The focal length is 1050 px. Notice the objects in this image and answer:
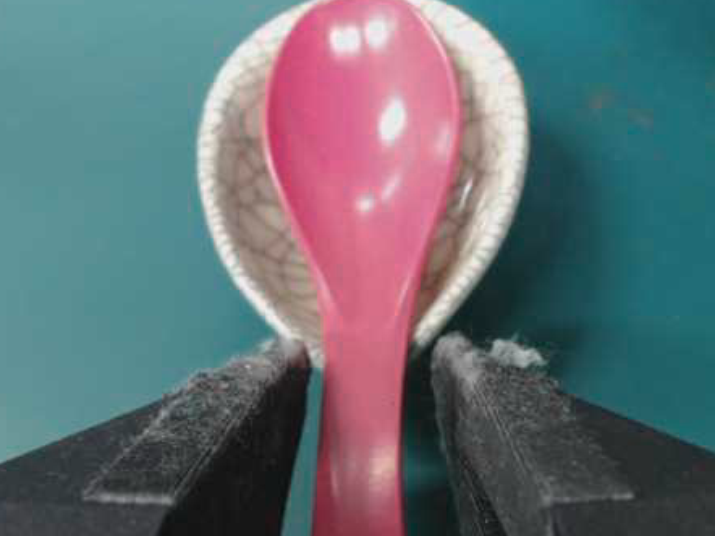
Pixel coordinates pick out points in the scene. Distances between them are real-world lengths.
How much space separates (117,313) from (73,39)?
8.6cm

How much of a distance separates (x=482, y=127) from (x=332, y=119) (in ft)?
0.09

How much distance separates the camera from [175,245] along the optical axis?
223 millimetres

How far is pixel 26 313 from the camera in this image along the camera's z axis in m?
0.22

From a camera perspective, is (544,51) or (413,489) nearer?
(413,489)

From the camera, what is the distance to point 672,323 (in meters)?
0.20

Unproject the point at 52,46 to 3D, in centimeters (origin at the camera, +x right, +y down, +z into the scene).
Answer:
(-7.5, -5.4, 26.5)

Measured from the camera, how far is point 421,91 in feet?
0.65

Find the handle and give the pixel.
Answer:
[363,462]

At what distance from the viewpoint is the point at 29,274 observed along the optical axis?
222mm

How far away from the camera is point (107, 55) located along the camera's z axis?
26.0 centimetres

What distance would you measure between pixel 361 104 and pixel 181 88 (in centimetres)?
6.5

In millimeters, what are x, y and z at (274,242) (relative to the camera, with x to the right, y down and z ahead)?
(-16, -5, 202)

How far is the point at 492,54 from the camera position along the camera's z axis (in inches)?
8.05

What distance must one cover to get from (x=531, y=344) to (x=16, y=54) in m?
0.15

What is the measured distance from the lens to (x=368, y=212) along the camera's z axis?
19.3cm

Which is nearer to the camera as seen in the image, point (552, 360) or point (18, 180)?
point (552, 360)
